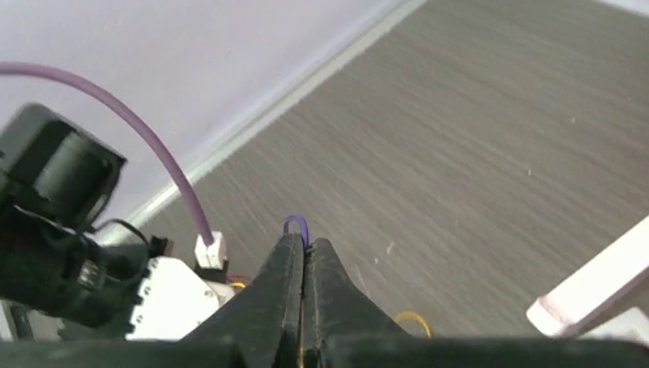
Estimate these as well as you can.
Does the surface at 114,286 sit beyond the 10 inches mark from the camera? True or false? True
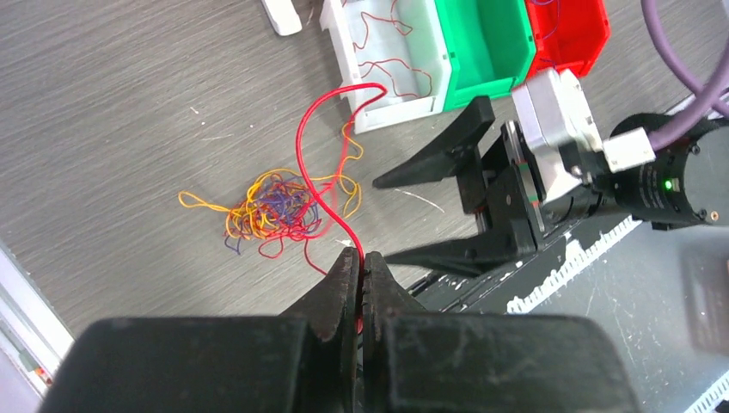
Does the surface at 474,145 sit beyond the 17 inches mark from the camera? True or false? False
